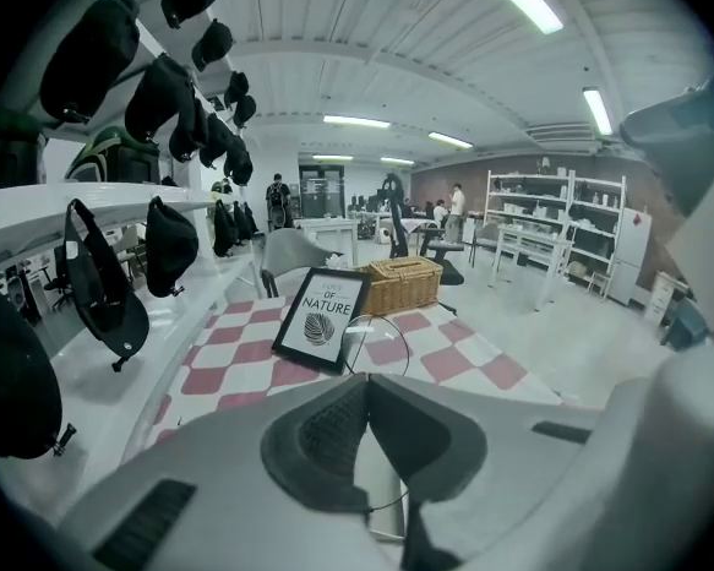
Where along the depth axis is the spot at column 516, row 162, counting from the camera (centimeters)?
288.5 cm
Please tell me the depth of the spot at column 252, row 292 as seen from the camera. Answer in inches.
67.9 in
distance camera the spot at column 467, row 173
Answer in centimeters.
412.8 cm
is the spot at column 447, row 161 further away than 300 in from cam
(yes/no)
no
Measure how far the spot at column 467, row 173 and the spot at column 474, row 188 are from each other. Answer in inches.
20.5 in
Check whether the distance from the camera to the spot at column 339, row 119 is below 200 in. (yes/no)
yes
